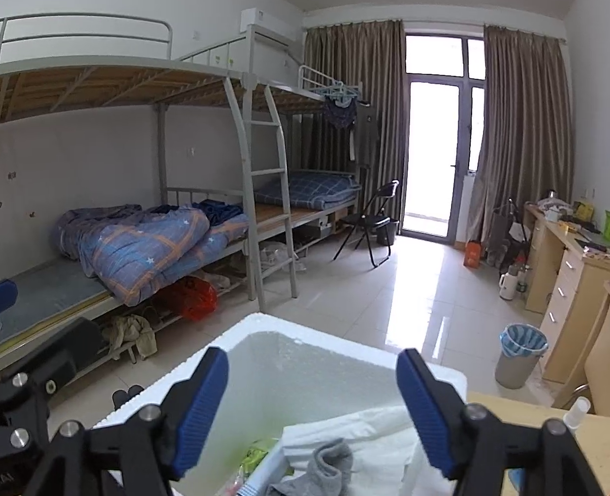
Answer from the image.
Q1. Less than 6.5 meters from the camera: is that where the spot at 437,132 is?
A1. yes

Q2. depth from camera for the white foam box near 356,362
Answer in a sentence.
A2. Relative to the camera, the white foam box near 356,362 sits at a depth of 0.2 meters.

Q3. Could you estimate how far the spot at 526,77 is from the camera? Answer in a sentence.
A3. The spot at 526,77 has a depth from the camera of 2.2 meters.

